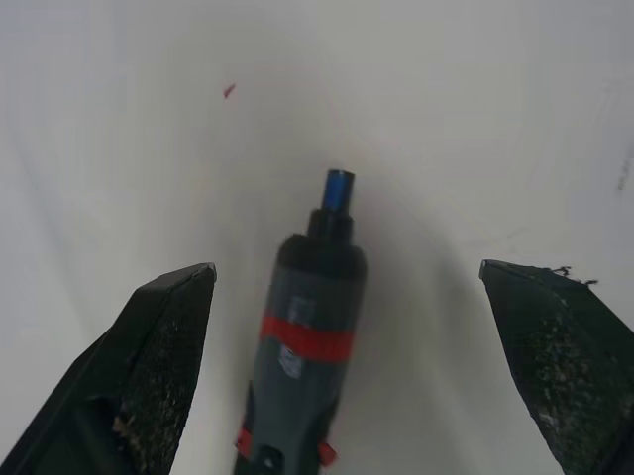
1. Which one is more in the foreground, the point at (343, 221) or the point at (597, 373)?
The point at (597, 373) is closer.
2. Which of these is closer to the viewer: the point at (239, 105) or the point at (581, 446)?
Pretty sure it's the point at (581, 446).
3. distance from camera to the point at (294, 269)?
Maybe 139 millimeters.
